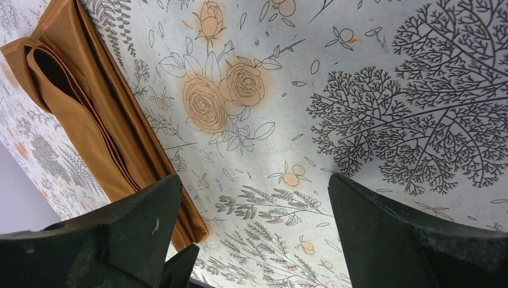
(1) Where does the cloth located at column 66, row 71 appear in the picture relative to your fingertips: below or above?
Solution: above
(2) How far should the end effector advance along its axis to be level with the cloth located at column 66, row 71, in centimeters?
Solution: 12.6
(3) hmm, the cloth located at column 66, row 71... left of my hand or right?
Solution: left
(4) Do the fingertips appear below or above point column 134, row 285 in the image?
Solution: above
